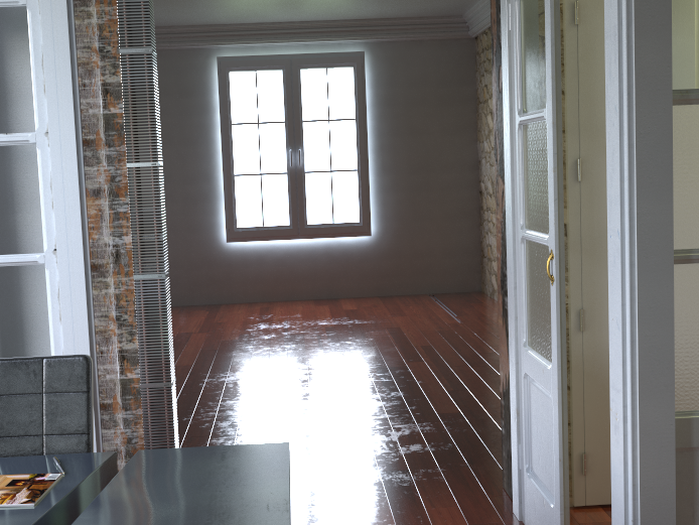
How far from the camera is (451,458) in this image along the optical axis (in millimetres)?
4408

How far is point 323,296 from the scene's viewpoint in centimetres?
988

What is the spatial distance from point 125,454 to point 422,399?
2.60 metres

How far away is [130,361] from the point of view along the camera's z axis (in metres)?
3.22

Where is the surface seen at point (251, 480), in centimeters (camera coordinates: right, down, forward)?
(-25, 56, 229)

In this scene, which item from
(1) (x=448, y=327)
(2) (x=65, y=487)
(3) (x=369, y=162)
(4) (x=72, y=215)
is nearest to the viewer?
(2) (x=65, y=487)

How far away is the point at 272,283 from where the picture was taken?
32.2 ft

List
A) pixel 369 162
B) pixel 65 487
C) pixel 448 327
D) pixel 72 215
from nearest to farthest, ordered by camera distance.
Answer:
pixel 65 487
pixel 72 215
pixel 448 327
pixel 369 162

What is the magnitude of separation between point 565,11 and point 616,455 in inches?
72.4

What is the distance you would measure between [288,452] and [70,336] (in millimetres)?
1124

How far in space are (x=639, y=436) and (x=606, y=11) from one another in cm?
113

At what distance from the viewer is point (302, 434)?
489 cm

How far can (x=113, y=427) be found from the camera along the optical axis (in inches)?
128

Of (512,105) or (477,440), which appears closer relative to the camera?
(512,105)

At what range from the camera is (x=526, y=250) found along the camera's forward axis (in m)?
3.40

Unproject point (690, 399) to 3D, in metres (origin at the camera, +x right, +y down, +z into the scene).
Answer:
(0.95, 0.38, 2.51)

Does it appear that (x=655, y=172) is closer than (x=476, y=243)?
Yes

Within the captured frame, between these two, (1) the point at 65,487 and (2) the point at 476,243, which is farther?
(2) the point at 476,243

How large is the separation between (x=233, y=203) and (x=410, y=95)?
2.26 m

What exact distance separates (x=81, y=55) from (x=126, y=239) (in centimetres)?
66

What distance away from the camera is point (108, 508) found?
83.7 inches

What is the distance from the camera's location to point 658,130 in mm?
2313

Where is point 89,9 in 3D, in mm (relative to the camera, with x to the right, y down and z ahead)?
(-912, -886, 3084)
